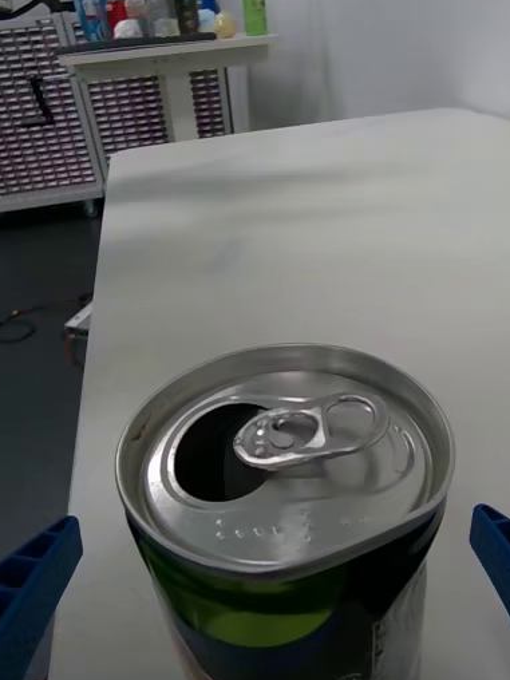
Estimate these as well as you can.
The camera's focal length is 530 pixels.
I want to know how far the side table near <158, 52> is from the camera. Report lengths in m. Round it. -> about 1.42 m
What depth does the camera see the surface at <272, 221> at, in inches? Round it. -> about 19 in
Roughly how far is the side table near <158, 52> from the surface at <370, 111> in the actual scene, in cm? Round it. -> about 57 cm
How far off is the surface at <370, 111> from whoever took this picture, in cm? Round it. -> about 134 cm
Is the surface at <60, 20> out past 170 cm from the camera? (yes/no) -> yes
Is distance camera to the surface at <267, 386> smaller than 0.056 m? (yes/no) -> no
